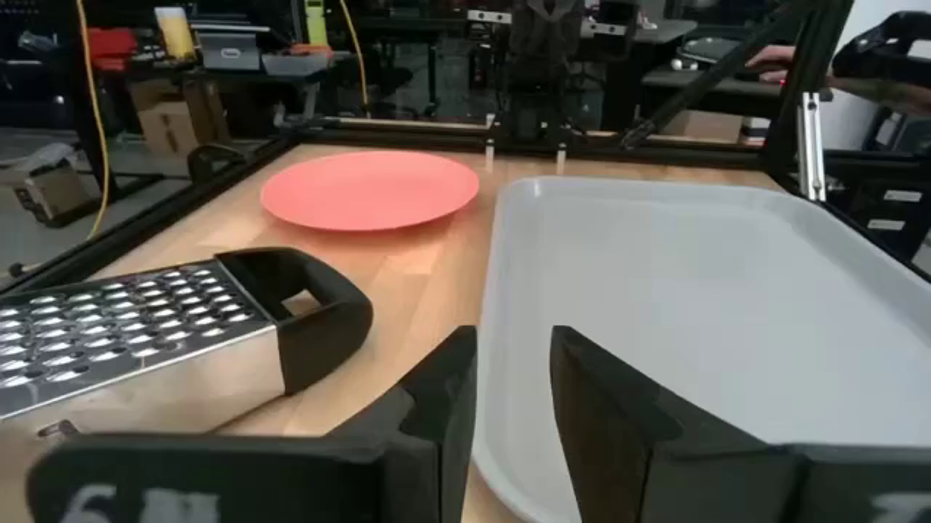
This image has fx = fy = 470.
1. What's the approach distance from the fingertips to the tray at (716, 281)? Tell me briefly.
Estimated 30.3 cm.
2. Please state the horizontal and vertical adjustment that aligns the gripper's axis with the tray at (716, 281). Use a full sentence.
Move the gripper 21.4 cm to the right and 10.4 cm down.
